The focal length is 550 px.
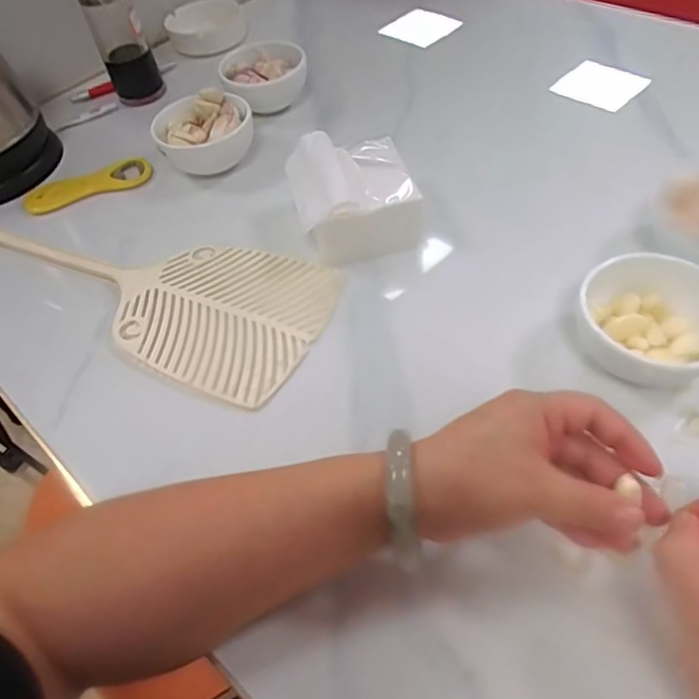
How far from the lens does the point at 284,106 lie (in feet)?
2.075

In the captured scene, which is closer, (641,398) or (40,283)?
(641,398)

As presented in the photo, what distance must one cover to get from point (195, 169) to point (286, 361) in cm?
26.3

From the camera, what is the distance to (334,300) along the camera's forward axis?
44.5cm

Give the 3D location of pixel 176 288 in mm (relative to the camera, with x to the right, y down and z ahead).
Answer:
(-146, -51, 469)

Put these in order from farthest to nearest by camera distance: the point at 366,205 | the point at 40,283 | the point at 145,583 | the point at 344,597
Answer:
1. the point at 40,283
2. the point at 366,205
3. the point at 344,597
4. the point at 145,583

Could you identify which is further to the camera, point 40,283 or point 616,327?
point 40,283

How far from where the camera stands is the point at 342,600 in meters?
0.303

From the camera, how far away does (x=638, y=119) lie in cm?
57.3

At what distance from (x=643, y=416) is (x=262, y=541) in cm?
24.6

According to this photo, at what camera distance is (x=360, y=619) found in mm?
295

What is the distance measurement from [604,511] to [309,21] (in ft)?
2.538

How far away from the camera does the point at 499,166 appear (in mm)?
553

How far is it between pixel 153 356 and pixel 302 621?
0.226m

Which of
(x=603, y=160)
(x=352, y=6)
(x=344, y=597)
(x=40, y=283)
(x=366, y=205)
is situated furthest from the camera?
(x=352, y=6)

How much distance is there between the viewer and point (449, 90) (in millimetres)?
619

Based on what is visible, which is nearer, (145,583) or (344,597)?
(145,583)

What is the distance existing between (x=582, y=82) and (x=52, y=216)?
1.942 ft

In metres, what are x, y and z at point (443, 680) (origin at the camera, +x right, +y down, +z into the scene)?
(0.046, 0.162, 0.271)

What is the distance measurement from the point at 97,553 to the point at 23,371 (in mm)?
532

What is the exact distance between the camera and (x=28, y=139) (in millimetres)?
591

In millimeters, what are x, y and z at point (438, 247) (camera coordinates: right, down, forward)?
(77, -88, 482)

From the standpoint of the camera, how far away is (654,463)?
0.269m
